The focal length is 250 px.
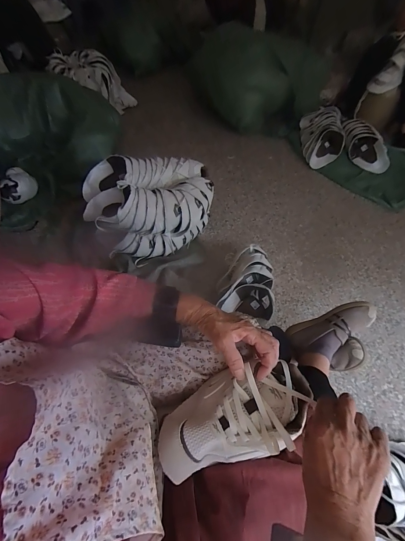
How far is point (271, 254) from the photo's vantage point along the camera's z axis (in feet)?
3.503

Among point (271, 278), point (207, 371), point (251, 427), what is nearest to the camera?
point (251, 427)

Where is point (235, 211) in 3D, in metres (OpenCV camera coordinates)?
(0.155, -0.281, 1.200)

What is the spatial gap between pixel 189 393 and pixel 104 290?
220 millimetres

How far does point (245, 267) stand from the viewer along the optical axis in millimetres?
867

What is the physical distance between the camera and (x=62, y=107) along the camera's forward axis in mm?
1175

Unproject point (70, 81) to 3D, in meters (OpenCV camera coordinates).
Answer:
(-0.679, -0.969, 1.290)

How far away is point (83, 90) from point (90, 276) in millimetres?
1380

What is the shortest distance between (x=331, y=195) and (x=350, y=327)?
836 millimetres

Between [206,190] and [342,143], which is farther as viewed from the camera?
[342,143]

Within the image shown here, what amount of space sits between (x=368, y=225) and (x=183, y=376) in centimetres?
116.1

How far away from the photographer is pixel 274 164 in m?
1.415

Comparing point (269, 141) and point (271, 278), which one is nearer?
point (271, 278)

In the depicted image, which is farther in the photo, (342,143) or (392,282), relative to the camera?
(342,143)

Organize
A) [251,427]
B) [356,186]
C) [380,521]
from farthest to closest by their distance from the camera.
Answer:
[356,186] → [380,521] → [251,427]

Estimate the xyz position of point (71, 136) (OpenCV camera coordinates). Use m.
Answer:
(-0.652, -0.668, 1.256)

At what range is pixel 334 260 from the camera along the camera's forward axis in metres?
1.056

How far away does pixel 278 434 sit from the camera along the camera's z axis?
32.7 cm

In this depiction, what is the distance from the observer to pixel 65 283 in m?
0.346

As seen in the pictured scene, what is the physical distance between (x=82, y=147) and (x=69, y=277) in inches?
46.68

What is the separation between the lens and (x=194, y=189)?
916 mm

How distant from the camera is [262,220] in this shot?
117.2 cm

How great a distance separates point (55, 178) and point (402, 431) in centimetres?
170.2
